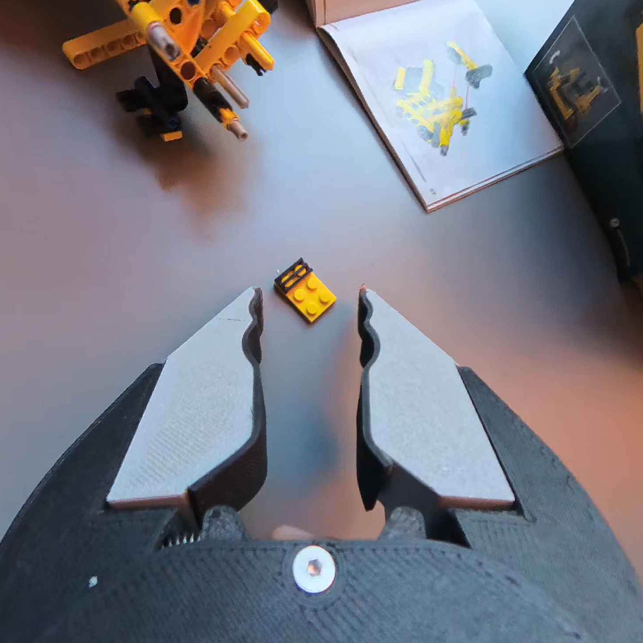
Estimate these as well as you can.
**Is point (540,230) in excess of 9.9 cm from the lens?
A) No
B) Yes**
B) Yes

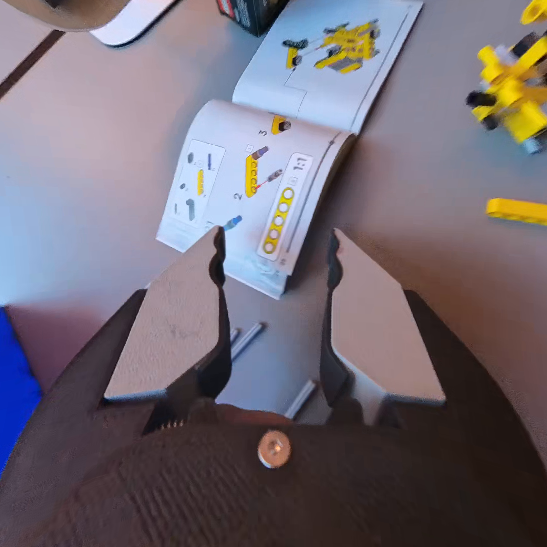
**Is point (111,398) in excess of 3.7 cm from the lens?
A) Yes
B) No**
A) Yes

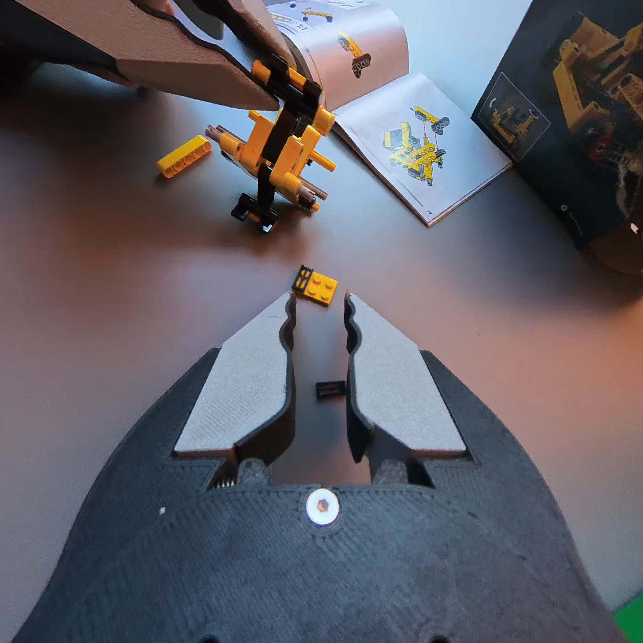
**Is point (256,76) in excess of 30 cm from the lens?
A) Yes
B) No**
B) No

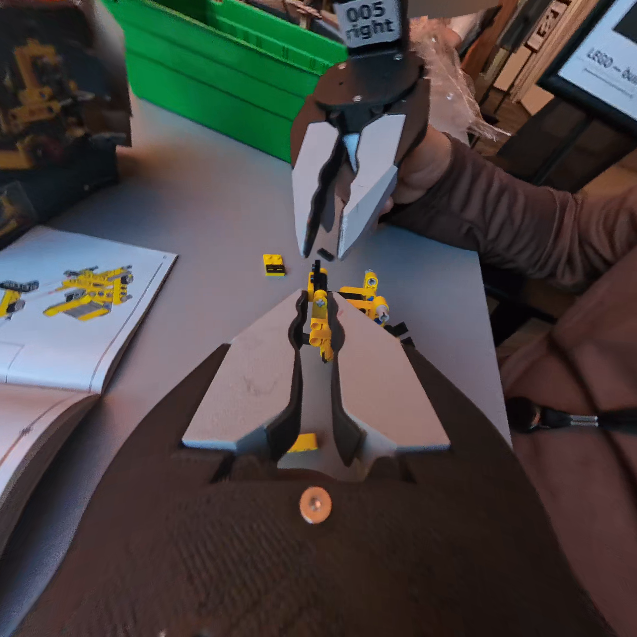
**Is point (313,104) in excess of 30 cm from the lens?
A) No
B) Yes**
A) No

